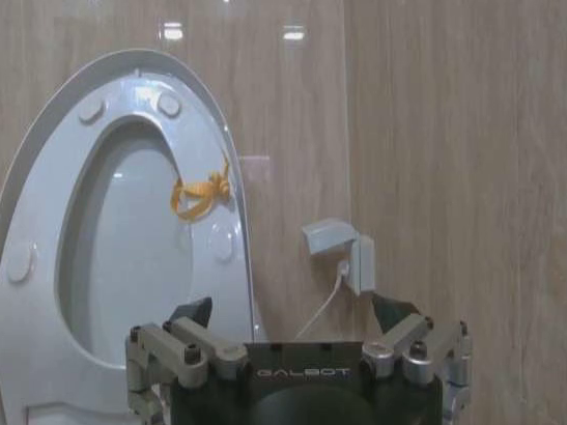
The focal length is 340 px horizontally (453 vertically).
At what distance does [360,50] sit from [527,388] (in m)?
0.62

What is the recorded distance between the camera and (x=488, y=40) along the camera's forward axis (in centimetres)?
40.1

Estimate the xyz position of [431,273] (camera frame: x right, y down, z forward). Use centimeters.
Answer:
(24.0, 7.3, 54.5)

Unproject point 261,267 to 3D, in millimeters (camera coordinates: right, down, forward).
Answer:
(-59, 108, 882)

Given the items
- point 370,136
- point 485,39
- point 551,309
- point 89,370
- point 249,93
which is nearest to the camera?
point 551,309

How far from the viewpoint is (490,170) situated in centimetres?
40.7

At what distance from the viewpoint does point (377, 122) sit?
720 millimetres

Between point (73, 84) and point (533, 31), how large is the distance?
67.9cm

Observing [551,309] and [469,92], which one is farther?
[469,92]

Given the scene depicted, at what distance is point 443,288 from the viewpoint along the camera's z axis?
1.701 feet

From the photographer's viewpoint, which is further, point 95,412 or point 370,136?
point 370,136

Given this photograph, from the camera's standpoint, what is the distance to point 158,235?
588 millimetres

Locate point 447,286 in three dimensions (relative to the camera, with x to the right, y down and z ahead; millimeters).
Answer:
(246, 83, 506)

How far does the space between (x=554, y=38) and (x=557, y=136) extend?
2.77 inches

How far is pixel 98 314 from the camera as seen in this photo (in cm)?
55.6

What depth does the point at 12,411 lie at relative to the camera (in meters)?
0.48

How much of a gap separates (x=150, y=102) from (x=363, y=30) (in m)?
0.49

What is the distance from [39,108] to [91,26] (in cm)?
19.5

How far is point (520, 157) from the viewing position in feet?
1.19

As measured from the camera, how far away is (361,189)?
0.83 metres

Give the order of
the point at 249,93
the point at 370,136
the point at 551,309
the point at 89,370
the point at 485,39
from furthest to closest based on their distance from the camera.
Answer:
the point at 249,93
the point at 370,136
the point at 89,370
the point at 485,39
the point at 551,309

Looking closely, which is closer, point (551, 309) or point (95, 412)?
point (551, 309)

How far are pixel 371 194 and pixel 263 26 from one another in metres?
0.43
